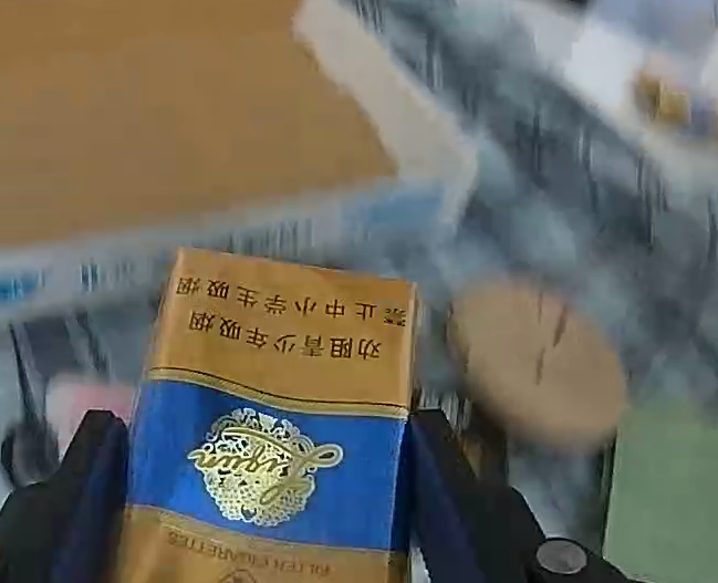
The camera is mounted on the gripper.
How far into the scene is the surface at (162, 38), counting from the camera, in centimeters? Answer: 36.4 centimeters, roughly.
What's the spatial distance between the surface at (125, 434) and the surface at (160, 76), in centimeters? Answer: Straight line: 28.4 centimeters.
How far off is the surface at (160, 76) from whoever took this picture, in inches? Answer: 13.7 inches or so.
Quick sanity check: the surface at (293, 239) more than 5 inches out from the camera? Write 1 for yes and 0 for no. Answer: 1
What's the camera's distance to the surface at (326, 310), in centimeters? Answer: 13.3 centimeters from the camera.
